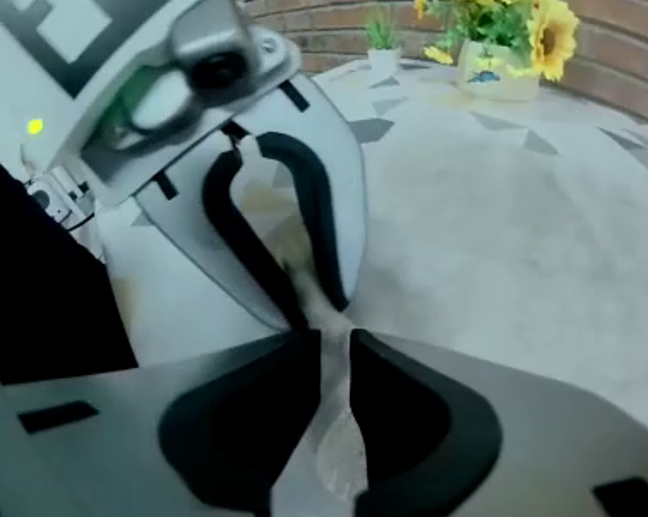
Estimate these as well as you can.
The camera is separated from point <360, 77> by 39.5 centimetres.
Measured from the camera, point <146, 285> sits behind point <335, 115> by 7.4 centimetres.
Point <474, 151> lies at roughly 21.8 centimetres from the camera.
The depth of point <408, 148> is 23.7 centimetres.
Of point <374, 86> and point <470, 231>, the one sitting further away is point <374, 86>.
